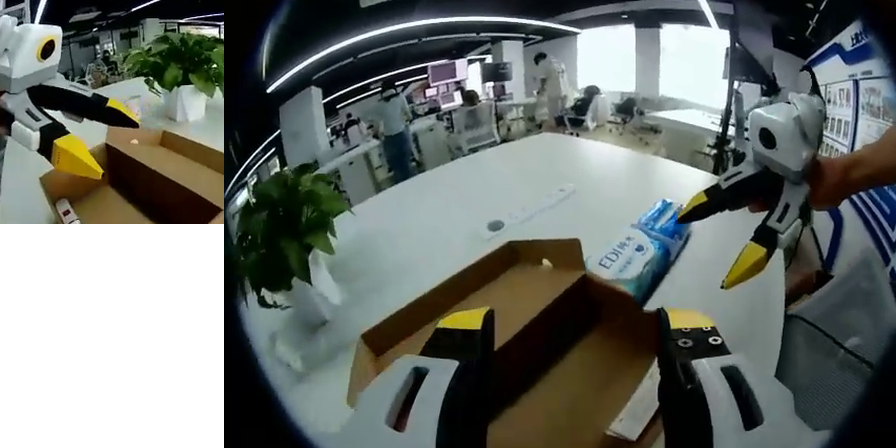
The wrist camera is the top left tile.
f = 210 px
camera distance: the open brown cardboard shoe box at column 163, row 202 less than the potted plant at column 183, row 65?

Yep.

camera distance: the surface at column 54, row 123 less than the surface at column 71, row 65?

Yep.

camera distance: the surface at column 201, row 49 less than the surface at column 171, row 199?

Nope.

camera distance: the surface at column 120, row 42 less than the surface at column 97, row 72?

Nope.

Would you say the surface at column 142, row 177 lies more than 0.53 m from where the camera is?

Nope.

